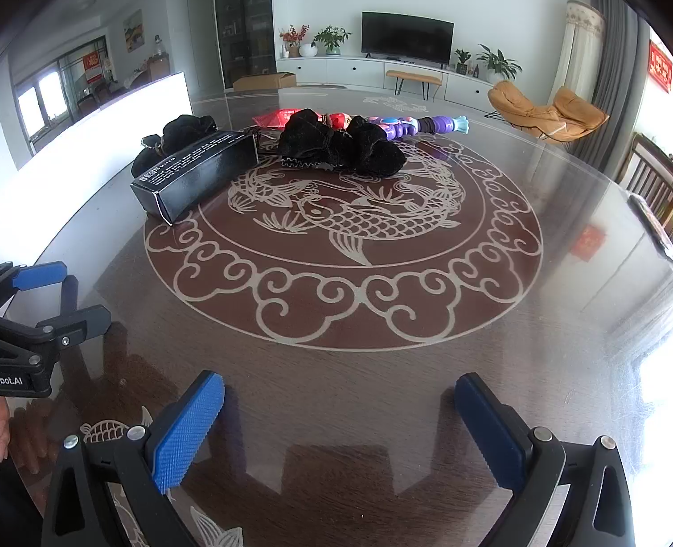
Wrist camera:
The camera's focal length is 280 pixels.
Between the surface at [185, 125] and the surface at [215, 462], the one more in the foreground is the surface at [215, 462].
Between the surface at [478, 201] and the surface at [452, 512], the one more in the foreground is the surface at [452, 512].
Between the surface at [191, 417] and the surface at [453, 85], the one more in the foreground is the surface at [191, 417].
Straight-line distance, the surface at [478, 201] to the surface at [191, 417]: 23 centimeters.
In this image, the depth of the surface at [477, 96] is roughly 190 centimeters.
